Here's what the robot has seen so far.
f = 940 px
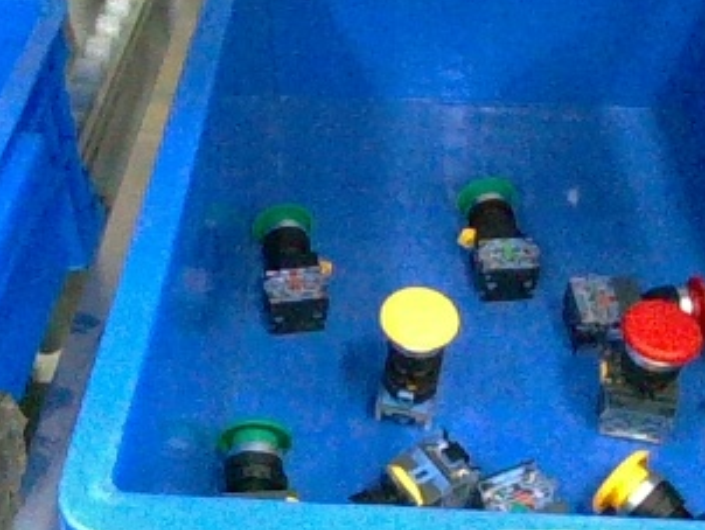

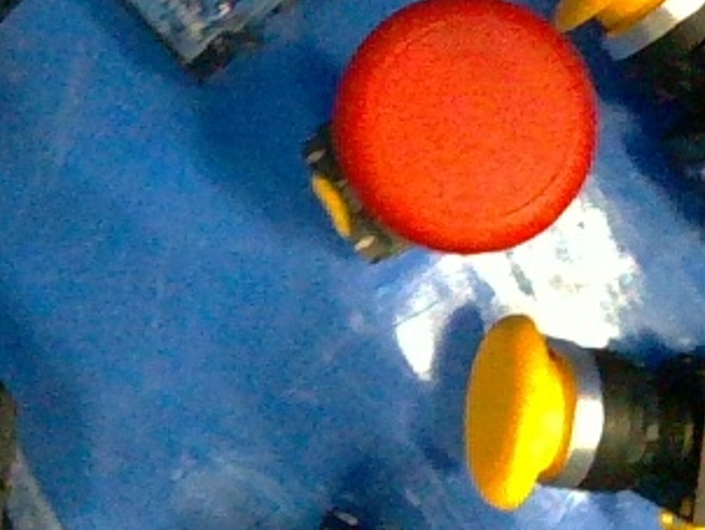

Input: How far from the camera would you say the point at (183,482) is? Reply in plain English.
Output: Measured from the camera, the point at (183,482) is 20.0 cm away.
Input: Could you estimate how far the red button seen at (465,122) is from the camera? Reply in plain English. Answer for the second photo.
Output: In camera coordinates, the red button seen at (465,122) has a depth of 13.1 cm.
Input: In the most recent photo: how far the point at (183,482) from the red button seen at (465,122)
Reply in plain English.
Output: The vector from the point at (183,482) to the red button seen at (465,122) has a length of 10.9 cm.
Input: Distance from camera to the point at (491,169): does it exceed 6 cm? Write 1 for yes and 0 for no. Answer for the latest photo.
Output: 1
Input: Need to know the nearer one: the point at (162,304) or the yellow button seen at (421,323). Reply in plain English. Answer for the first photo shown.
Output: Between the point at (162,304) and the yellow button seen at (421,323), the lens is nearest to the point at (162,304).
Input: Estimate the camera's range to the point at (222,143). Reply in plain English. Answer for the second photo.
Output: Relative to the camera, the point at (222,143) sits at a depth of 20.2 cm.
